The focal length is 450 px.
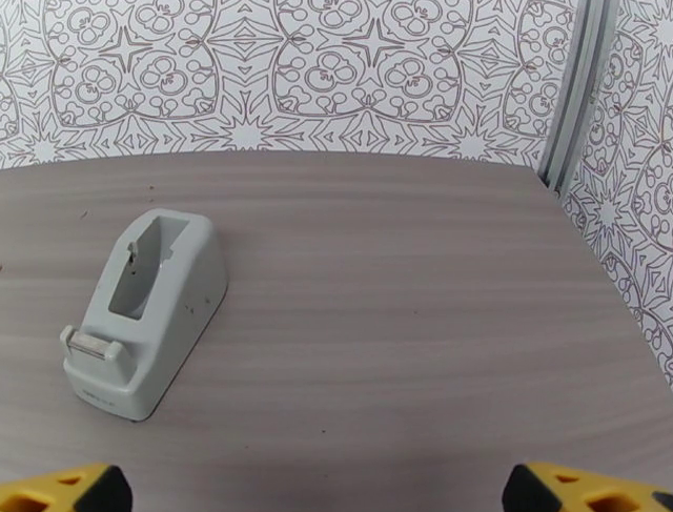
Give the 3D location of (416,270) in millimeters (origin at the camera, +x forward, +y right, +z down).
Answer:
(299, 55, 10)

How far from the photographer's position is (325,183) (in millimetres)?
372

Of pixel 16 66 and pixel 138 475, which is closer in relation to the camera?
pixel 138 475

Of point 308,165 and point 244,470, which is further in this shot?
point 308,165

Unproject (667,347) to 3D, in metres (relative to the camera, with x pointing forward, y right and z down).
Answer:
(0.297, 0.294, 0.075)

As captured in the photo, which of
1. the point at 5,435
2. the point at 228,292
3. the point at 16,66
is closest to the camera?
the point at 5,435

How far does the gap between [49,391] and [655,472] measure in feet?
1.150

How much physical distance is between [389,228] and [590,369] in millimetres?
179

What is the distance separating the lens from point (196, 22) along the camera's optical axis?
35.2 centimetres

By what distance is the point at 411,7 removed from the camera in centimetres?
36.2

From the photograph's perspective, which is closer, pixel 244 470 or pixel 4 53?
pixel 244 470

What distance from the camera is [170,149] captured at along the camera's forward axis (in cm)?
42.7

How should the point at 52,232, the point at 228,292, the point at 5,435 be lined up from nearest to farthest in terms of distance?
the point at 5,435
the point at 228,292
the point at 52,232

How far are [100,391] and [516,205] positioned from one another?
35.6 centimetres

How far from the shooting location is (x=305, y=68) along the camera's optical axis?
393mm

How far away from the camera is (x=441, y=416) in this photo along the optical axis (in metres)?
0.211

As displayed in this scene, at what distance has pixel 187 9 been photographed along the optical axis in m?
0.343

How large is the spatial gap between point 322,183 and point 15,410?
290 millimetres

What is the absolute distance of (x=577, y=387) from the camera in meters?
0.228

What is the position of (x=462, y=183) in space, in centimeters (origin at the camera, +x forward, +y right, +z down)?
(39.3, 11.6, -6.7)

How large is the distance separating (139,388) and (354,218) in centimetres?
20.7

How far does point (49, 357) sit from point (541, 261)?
350 millimetres

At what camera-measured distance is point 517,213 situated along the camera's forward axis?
0.366 meters
